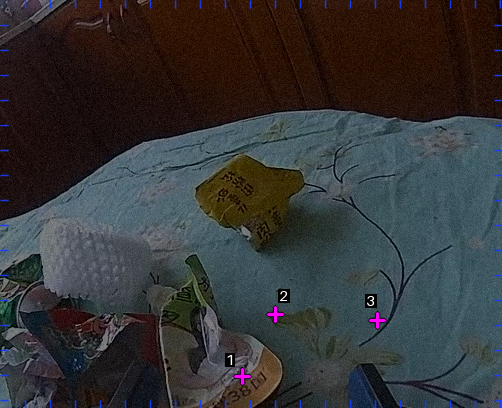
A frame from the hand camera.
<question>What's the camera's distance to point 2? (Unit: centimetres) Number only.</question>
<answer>22.9</answer>
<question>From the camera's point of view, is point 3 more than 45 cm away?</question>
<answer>no</answer>
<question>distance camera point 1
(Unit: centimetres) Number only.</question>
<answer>15.7</answer>
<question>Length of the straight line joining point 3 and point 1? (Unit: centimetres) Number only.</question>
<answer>8.2</answer>
